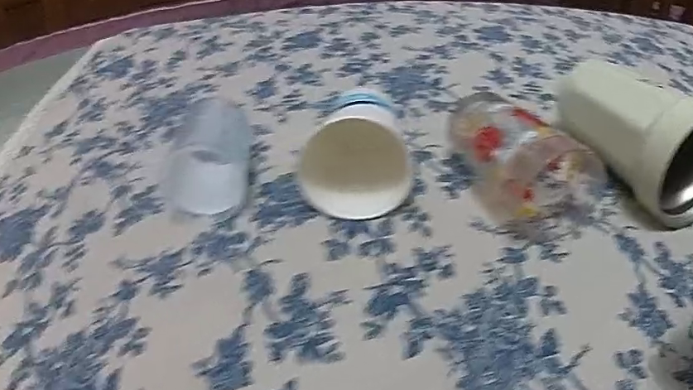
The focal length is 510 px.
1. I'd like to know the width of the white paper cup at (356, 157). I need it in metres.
0.070 m
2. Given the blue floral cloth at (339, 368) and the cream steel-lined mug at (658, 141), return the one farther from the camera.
The cream steel-lined mug
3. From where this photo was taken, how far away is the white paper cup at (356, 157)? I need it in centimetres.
29.9 cm
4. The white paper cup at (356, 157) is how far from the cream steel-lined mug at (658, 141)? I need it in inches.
7.4 in
